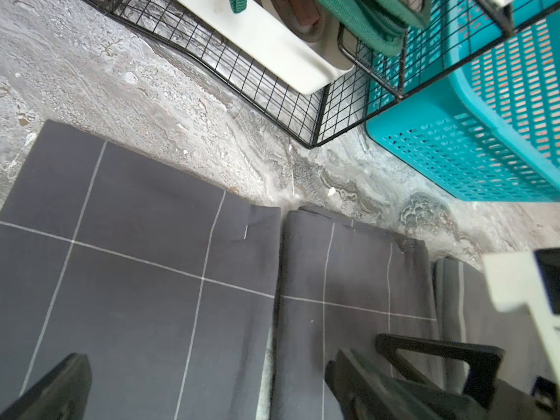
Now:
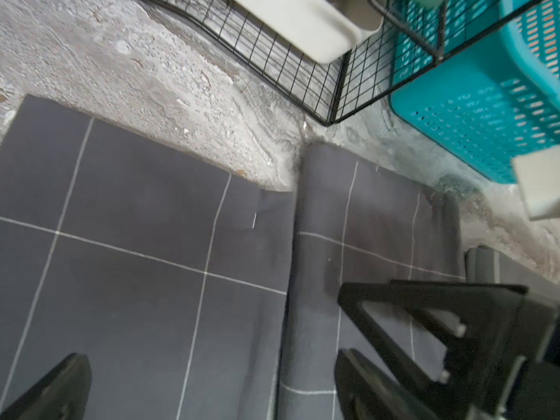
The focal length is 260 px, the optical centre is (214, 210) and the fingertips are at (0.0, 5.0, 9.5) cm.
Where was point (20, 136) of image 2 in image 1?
[42, 157]
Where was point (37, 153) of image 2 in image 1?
[56, 171]
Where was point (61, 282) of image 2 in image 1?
[75, 285]
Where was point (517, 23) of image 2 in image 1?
[462, 69]
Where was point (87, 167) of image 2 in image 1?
[100, 184]
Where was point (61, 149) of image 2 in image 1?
[77, 168]
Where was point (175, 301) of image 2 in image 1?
[175, 304]
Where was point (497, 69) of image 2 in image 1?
[450, 105]
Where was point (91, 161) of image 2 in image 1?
[103, 179]
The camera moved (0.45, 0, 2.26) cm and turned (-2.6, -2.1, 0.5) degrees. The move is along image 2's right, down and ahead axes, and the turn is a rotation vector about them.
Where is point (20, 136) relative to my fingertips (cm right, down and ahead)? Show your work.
Match in image 1: (42, 157)
Lens distortion: small
Corrected for the turn = (42, 157) rotated by (2.6, 2.1, -0.5) degrees = (53, 147)
Disparity in x = 53 − 20 = 33 px
Pixels from centre = 53 − 214 = -161 px
Depth = (focal length × move right − pixels from centre × move ahead) ÷ disparity = (260 × 0.45 − (-161) × 2.26) ÷ 33 = (117 − (-363.86)) ÷ 33 = 480.86 ÷ 33 = 14.6 cm
Right of the camera ≈ -10.9 cm
Down from the camera ≈ -3.9 cm
Offset = (right, down, depth) − fingertips = (-10.9, -3.9, 14.6) − (0.0, 5.0, 9.5) = (-10.9, -8.9, 5.1) cm
Between the fingers? no
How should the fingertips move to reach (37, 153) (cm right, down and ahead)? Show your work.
Match in image 1: (56, 171)
Lens distortion: small
Corrected for the turn = (56, 171) rotated by (2.6, 2.1, -0.5) degrees = (67, 161)
Disparity in x = 67 − 37 = 30 px
Pixels from centre = 67 − 214 = -147 px
Depth = (focal length × move right − pixels from centre × move ahead) ÷ disparity = (260 × 0.45 − (-147) × 2.26) ÷ 30 = (117 − (-332.22)) ÷ 30 = 449.22 ÷ 30 = 15.0 cm
Right of the camera ≈ -10.2 cm
Down from the camera ≈ -3.1 cm
Offset = (right, down, depth) − fingertips = (-10.2, -3.1, 15.0) − (0.0, 5.0, 9.5) = (-10.2, -8.1, 5.5) cm
Between the fingers? no
